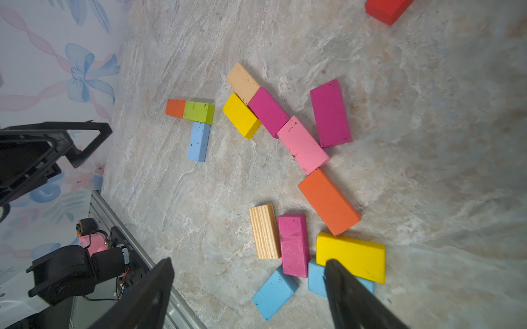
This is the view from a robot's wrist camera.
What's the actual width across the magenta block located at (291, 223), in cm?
3 cm
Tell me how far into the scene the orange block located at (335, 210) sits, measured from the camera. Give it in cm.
18 cm
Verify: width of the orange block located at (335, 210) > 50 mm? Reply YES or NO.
NO
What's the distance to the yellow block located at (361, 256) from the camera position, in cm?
17 cm
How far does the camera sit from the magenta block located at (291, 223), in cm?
21 cm
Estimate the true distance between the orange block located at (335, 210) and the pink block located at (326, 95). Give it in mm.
111 mm
